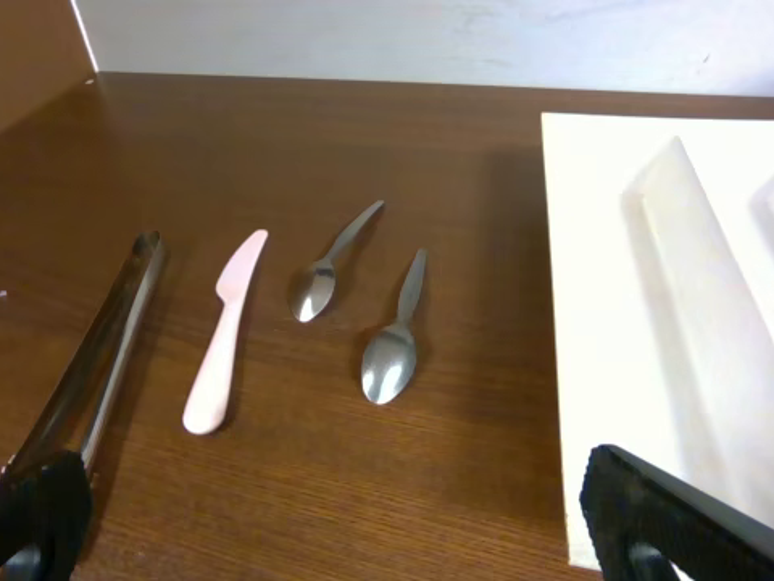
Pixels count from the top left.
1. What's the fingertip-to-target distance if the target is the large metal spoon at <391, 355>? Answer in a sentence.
The fingertips are 7.1 inches from the large metal spoon at <391, 355>.
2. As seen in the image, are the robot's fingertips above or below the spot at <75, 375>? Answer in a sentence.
The robot's fingertips appear below the spot at <75, 375> in the image.
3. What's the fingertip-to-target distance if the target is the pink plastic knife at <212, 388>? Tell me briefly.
The fingertips are 7.8 inches from the pink plastic knife.
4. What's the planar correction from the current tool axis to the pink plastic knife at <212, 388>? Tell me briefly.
Move 2.7 inches to the left and 3.8 inches down.
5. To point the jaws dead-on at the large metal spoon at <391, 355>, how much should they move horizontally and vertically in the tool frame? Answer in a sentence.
The gripper should go 1.1 inches to the right and 3.1 inches down.
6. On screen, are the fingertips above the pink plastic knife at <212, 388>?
No.
